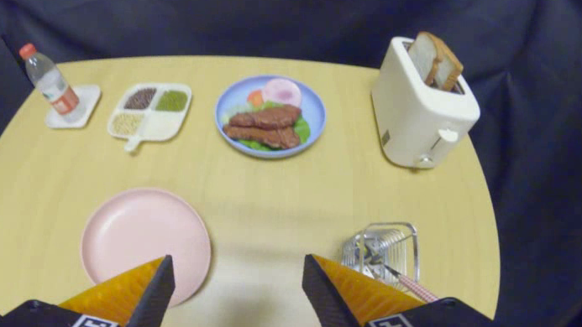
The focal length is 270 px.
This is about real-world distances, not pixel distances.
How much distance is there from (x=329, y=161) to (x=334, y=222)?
0.12 meters

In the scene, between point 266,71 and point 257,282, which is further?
point 266,71

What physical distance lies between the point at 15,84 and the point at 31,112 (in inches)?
16.94

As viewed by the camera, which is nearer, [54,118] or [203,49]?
[54,118]

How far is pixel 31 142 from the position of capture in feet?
1.30

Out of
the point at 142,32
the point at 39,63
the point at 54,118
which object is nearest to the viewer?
the point at 39,63

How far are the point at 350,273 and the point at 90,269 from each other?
376 millimetres

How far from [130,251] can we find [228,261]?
0.15m

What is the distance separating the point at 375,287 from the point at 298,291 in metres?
0.27

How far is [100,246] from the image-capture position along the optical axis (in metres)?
0.32

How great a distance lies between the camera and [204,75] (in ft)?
1.86

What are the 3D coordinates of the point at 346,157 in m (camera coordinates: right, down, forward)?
(0.100, -0.012, 0.479)

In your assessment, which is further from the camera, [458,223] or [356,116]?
[356,116]

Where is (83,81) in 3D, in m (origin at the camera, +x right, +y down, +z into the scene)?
(-0.538, -0.247, 0.526)

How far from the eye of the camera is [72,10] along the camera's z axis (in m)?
0.47

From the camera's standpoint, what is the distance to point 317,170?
0.46 meters

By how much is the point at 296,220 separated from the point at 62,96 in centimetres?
52.2

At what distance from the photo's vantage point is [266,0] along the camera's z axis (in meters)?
0.56

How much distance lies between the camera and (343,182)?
1.474 ft

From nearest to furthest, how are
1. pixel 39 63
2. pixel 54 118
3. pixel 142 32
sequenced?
pixel 39 63 < pixel 54 118 < pixel 142 32

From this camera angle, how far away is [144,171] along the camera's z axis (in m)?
0.42

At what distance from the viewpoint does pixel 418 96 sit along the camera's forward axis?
355mm

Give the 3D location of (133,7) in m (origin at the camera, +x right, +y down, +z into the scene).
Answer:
(-0.408, -0.494, 0.521)
